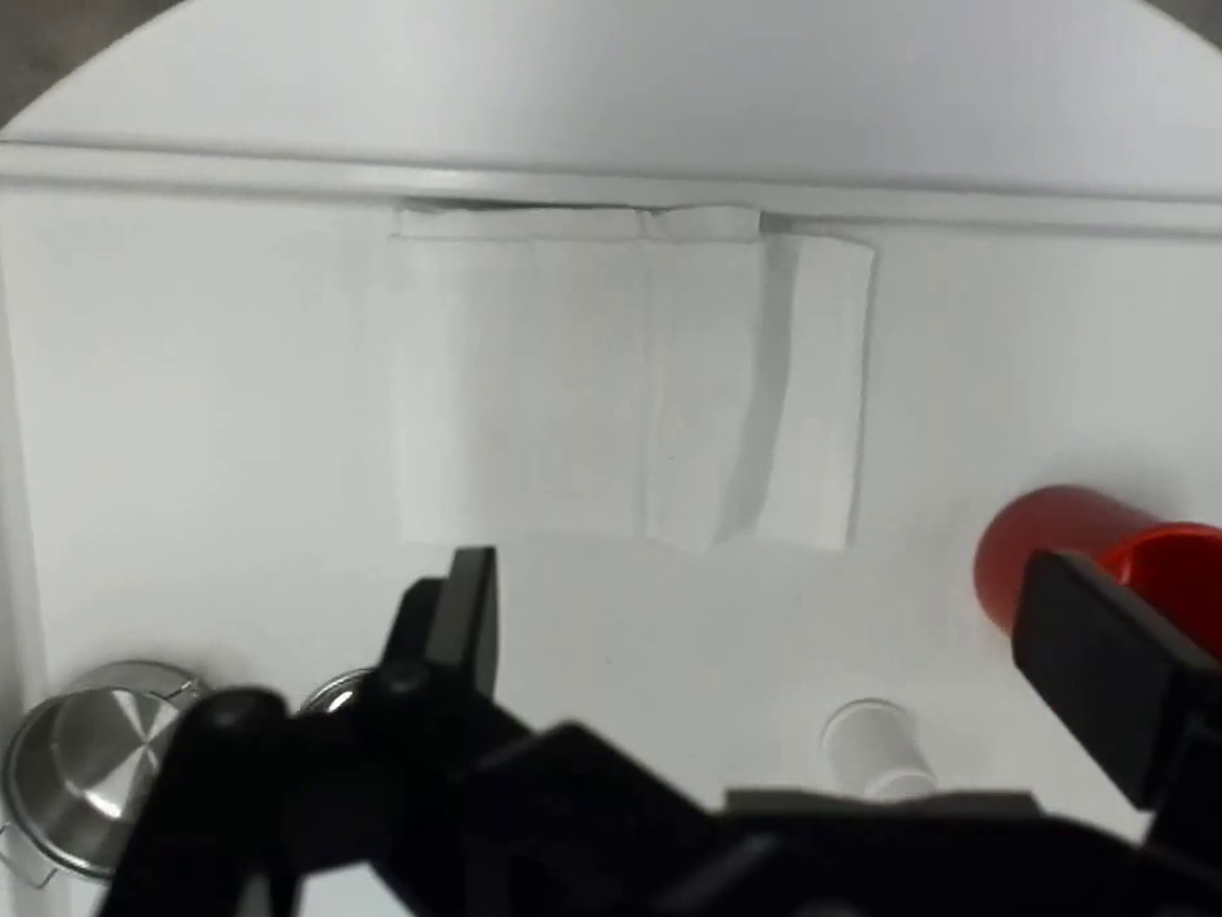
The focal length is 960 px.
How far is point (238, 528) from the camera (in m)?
0.43
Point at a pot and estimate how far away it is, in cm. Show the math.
Pixel: (86, 776)
Endpoints: (39, 852), (136, 661)
Apparent span = sqrt((136 - 39)^2 + (852 - 661)^2) = 214 px
Physical span: about 9.7 cm
Depth = focal length * physical span / apparent span = 960 * 9.7 / 214 = 43.5 cm
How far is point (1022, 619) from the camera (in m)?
0.16
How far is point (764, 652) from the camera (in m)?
0.46
